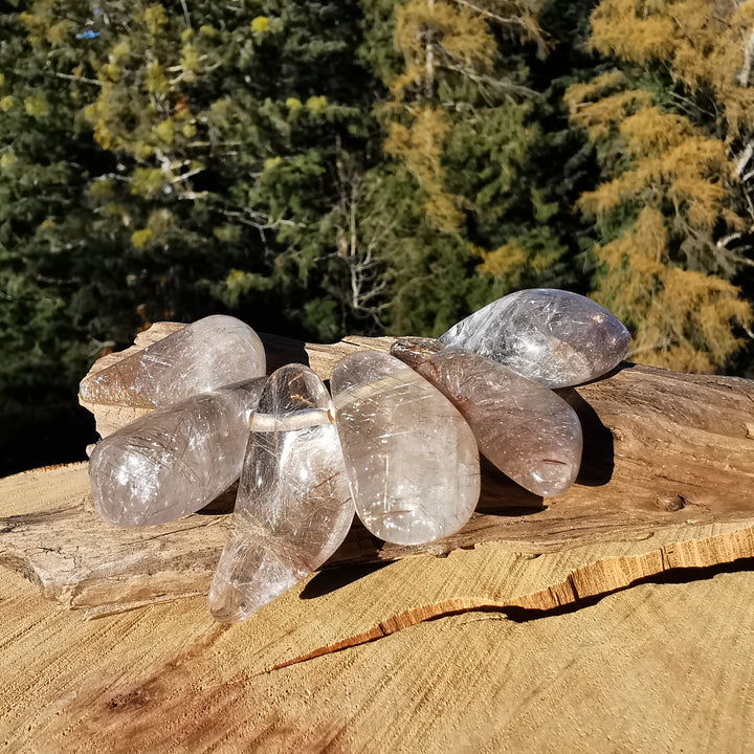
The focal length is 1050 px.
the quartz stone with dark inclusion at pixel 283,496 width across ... 0.7 inches.
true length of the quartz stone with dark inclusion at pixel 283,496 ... 1.5 inches.
